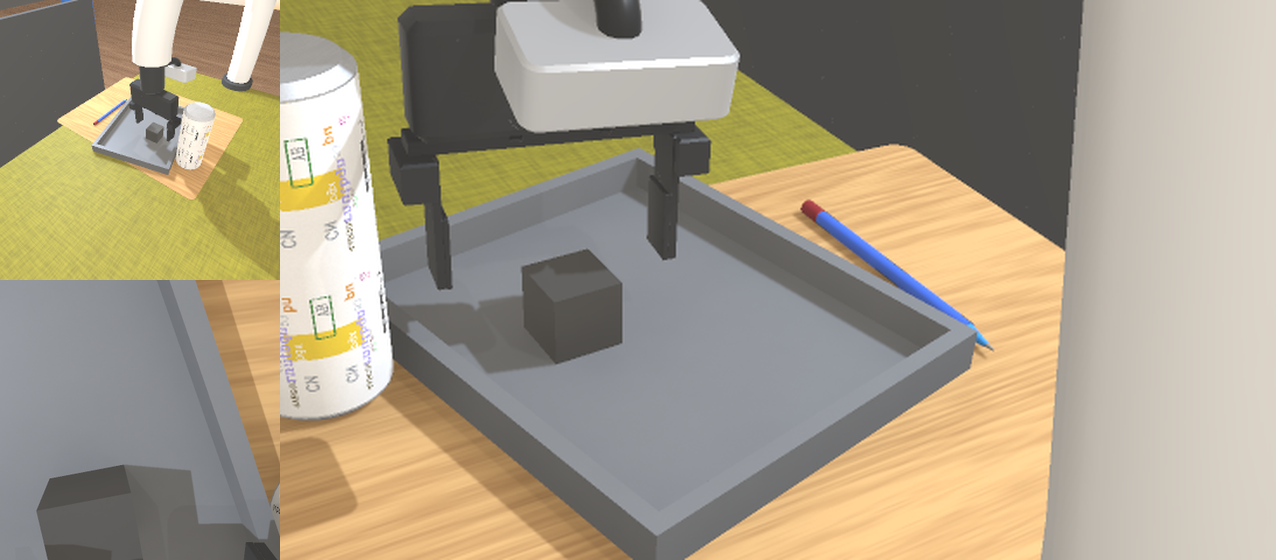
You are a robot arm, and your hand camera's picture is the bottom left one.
**Question:** In terms of distance to the camera, which is greater: the tray at x=47, y=411 or the block at x=89, y=517?
[A] the tray
[B] the block
**Answer:** [A] the tray

**Question:** Depth to point x=17, y=401, please.
[A] 12.7 centimeters
[B] 8.8 centimeters
[C] 18.3 centimeters
**Answer:** [A] 12.7 centimeters

**Question:** How far into the scene is point x=0, y=410, counting from the camera?
[A] 41.6 centimeters
[B] 7.0 centimeters
[C] 12.6 centimeters
[D] 22.9 centimeters
**Answer:** [C] 12.6 centimeters

**Question:** How far off is point x=278, y=515 from whoever took this picture?
[A] 8.7 centimeters
[B] 13.8 centimeters
**Answer:** [B] 13.8 centimeters

**Question:** Judging from the image, how far is the tray at x=47, y=411 from the block at x=89, y=517?
[A] 2.7 centimeters
[B] 4.5 centimeters
[C] 7.7 centimeters
[D] 13.1 centimeters
**Answer:** [B] 4.5 centimeters

